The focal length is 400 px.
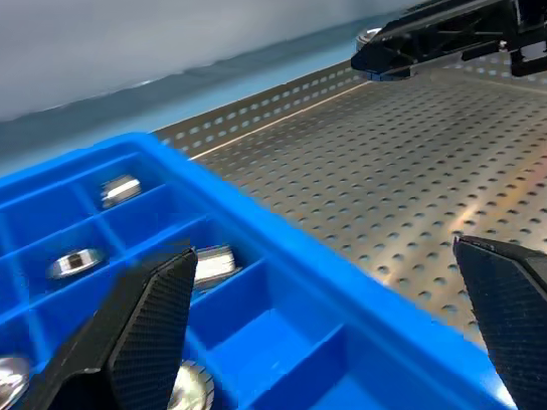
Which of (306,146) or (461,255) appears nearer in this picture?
(461,255)

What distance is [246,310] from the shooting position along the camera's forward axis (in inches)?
8.21

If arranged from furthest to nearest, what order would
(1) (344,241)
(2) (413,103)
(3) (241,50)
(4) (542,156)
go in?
(3) (241,50)
(2) (413,103)
(4) (542,156)
(1) (344,241)

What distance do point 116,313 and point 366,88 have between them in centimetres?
49.1

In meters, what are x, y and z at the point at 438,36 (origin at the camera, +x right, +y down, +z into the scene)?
(0.074, -0.075, 0.172)

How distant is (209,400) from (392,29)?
0.610 feet

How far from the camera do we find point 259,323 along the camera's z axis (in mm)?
212

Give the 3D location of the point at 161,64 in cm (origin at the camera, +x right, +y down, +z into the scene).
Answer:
(-17.7, -22.2, 62.7)

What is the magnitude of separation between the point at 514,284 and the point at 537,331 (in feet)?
0.033

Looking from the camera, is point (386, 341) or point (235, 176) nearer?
point (386, 341)

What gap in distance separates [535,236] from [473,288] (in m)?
0.204

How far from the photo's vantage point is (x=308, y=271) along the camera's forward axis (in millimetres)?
171

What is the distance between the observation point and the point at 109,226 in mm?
255

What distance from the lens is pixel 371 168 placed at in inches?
13.72

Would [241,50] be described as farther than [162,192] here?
Yes

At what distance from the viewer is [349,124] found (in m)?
0.428

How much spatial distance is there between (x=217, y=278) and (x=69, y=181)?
14.2 centimetres

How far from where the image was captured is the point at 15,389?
0.173 metres

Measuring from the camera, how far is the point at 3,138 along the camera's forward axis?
49.1 cm

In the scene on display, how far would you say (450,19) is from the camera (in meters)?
0.167

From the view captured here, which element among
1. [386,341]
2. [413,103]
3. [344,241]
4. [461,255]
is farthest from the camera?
[413,103]

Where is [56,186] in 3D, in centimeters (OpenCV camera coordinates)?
(-14.9, -1.3, 27.6)

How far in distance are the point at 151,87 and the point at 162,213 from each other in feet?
1.270
